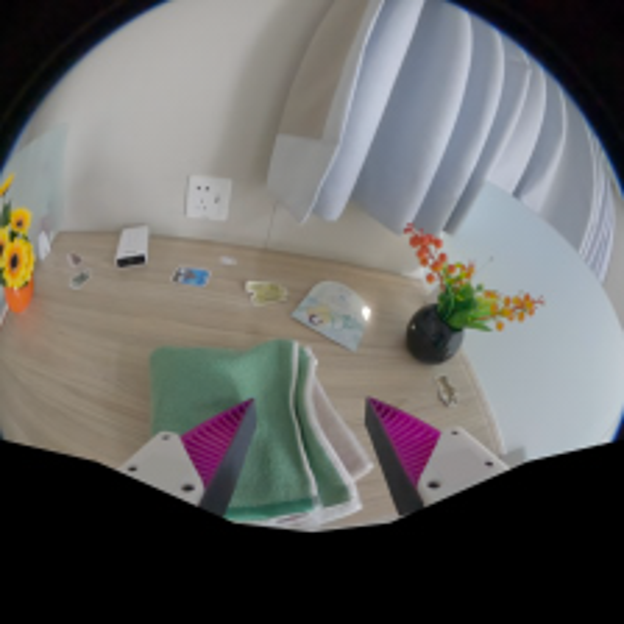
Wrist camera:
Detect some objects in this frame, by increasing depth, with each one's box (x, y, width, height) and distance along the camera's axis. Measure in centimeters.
artificial orange flower plant: [404, 223, 142, 109], 32.5 cm
white power bank: [114, 226, 34, 41], 33.3 cm
sticker: [437, 376, 20, 31], 35.3 cm
black flower vase: [407, 304, 58, 61], 35.9 cm
sticker: [173, 267, 39, 20], 37.3 cm
white wall socket: [187, 176, 44, 44], 39.2 cm
sticker: [245, 281, 42, 25], 39.4 cm

